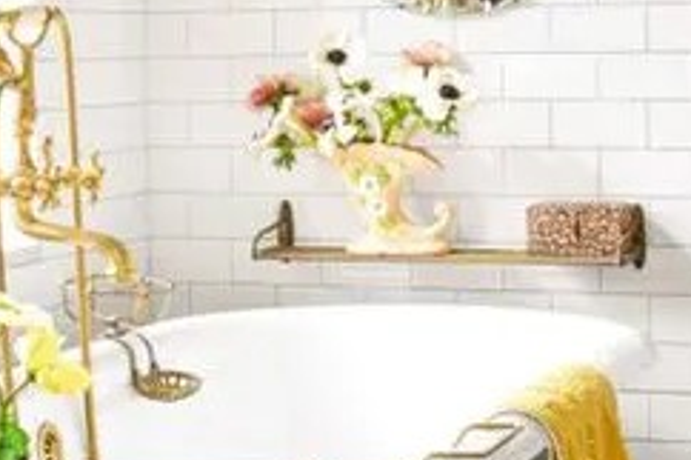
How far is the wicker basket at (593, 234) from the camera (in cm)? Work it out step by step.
Opposite edges: (525, 230), (647, 236)
Physical size ≈ 24.4 cm
Size in pixels = √((647 - 525)² + (236 - 230)²) = 122 px
Focal length ≈ 2370 px
Distance = focal length · physical size / size in pixels = 2370 · 24.4 / 122 = 474.0 cm
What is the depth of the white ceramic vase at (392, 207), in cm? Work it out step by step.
Opposite edges: (335, 168), (440, 168)
Physical size ≈ 21.6 cm
Size in pixels = 440 - 335 = 105 px
Distance = focal length · physical size / size in pixels = 2370 · 21.6 / 105 = 487.5 cm
